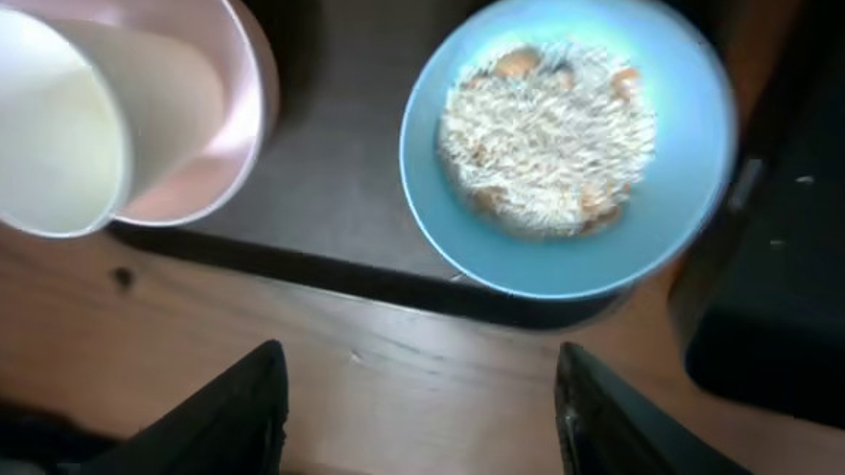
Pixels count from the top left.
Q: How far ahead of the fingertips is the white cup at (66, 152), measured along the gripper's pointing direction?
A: 0.088 meters.
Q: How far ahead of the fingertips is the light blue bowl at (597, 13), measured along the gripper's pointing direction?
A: 0.112 meters.
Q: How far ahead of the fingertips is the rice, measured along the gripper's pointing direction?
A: 0.137 meters.
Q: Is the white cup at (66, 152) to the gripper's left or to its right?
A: Left.
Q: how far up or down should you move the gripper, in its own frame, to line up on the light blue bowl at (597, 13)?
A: Up 0.065 meters.
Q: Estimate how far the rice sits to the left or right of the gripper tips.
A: Right 0.058 meters.
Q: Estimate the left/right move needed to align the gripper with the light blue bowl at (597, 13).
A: Right 0.065 meters.
